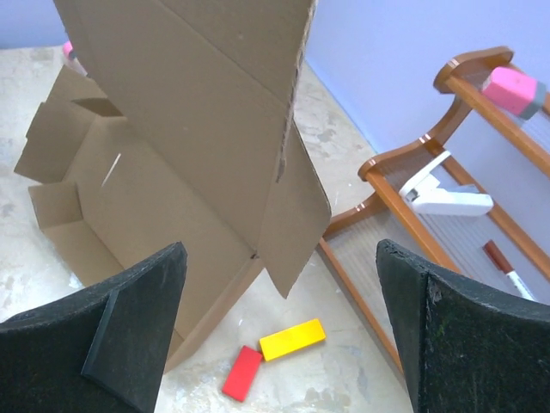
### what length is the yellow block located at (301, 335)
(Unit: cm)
around 8.7cm

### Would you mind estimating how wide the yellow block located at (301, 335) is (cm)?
around 2.8cm

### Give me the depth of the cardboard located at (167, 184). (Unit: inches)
around 16.5in

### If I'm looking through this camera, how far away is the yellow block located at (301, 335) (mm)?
around 446mm

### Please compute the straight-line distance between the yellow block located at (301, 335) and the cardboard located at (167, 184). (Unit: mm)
around 261mm

